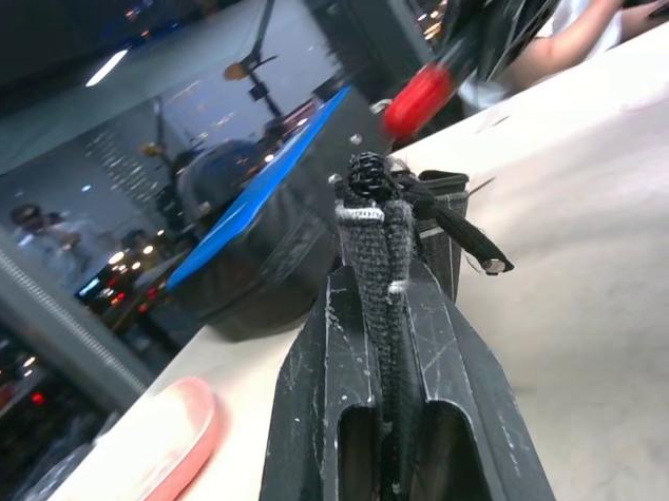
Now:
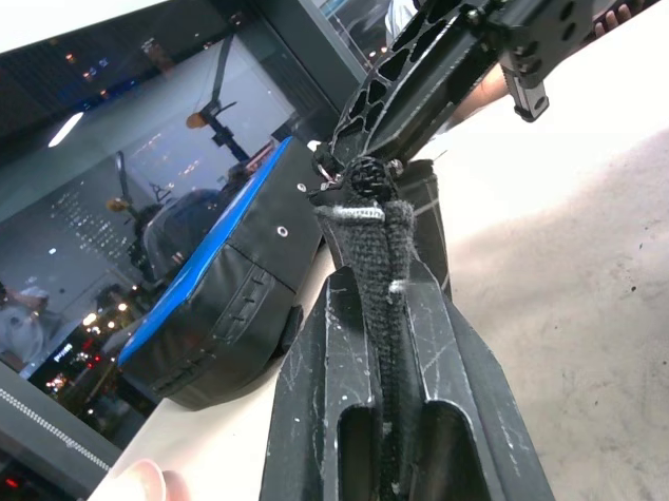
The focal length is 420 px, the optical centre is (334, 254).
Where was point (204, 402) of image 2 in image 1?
[243, 335]
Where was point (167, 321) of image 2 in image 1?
[222, 251]
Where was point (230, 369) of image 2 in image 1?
[276, 305]
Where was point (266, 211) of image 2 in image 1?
[322, 157]
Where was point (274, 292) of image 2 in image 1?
[324, 237]
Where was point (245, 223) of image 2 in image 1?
[301, 166]
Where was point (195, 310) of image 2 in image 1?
[249, 244]
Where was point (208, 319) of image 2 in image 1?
[261, 253]
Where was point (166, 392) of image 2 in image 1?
[209, 321]
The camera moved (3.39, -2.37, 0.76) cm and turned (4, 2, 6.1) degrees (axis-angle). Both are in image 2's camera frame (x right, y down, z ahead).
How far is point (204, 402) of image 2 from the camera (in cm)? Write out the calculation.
Same point in image 1: (243, 335)
Lens distortion: small
With the camera's turn undone = (243, 335) rotated by (-4, -2, -6.1) degrees = (237, 377)
Parallax in x = 237 - 204 = 33 px
Pixels from centre = 237 - 334 = -97 px
Depth = (focal length * move right - pixels from centre * move ahead) / parallax = (420 * 3.39 - (-97) * 0.76) / 33 = (1423.8 - (-73.72)) / 33 = 1497.52 / 33 = 45.4 cm
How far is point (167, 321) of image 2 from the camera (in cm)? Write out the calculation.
Same point in image 1: (222, 251)
Lens distortion: small
With the camera's turn undone = (222, 251) rotated by (-4, -2, -6.1) degrees = (208, 293)
Parallax in x = 208 - 167 = 41 px
Pixels from centre = 208 - 334 = -126 px
Depth = (focal length * move right - pixels from centre * move ahead) / parallax = (420 * 3.39 - (-126) * 0.76) / 41 = (1423.8 - (-95.76)) / 41 = 1519.56 / 41 = 37.1 cm
